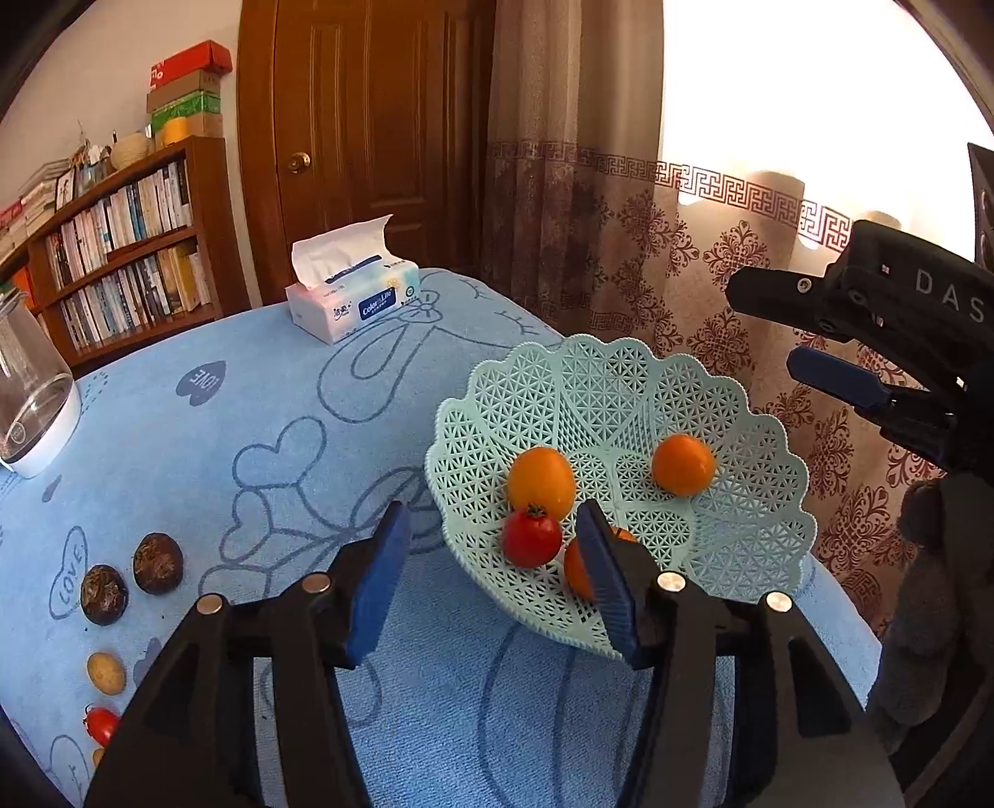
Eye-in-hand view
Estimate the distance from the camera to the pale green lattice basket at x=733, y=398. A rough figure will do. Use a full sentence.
From the viewpoint of this photo, the pale green lattice basket at x=733, y=398 is 227 millimeters away.
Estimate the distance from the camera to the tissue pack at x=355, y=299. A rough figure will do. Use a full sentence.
From the viewpoint of this photo, the tissue pack at x=355, y=299 is 354 millimeters away.
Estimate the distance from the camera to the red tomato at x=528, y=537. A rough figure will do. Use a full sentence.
From the viewpoint of this photo, the red tomato at x=528, y=537 is 171 millimeters away.
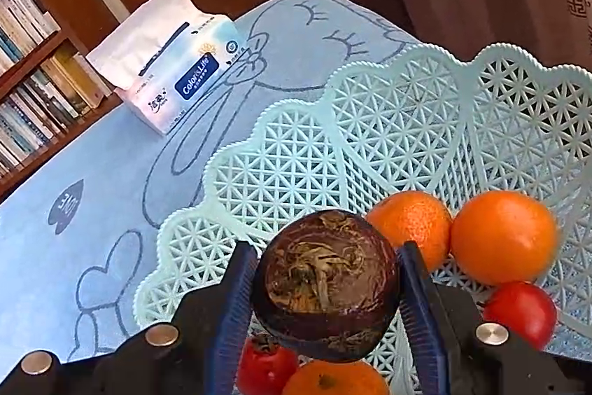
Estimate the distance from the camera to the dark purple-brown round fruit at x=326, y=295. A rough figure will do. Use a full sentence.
From the viewpoint of this photo, the dark purple-brown round fruit at x=326, y=295 is 101 millimeters away.
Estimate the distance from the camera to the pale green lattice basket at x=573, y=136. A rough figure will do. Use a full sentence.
From the viewpoint of this photo, the pale green lattice basket at x=573, y=136 is 150 millimeters away.
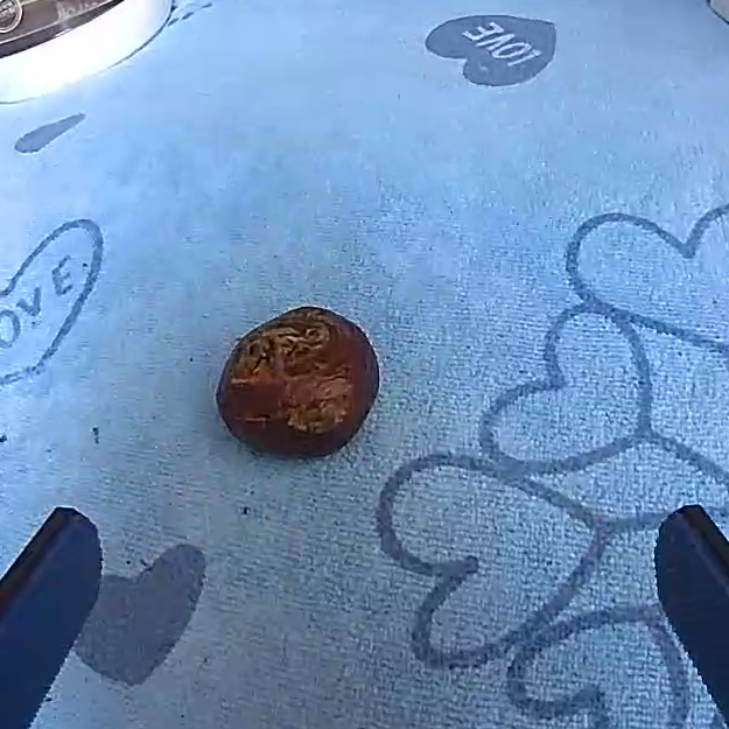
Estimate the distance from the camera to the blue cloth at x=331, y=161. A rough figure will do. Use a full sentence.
From the viewpoint of this photo, the blue cloth at x=331, y=161 is 262 millimeters away.
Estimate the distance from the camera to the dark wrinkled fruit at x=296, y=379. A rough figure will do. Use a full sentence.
From the viewpoint of this photo, the dark wrinkled fruit at x=296, y=379 is 167 millimeters away.
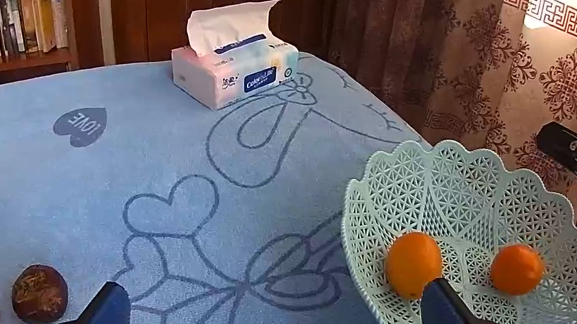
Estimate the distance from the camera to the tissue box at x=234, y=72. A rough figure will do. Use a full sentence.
From the viewpoint of this photo, the tissue box at x=234, y=72 is 379 millimeters away.
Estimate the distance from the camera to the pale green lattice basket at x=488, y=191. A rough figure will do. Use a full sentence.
From the viewpoint of this photo, the pale green lattice basket at x=488, y=191 is 280 millimeters away.
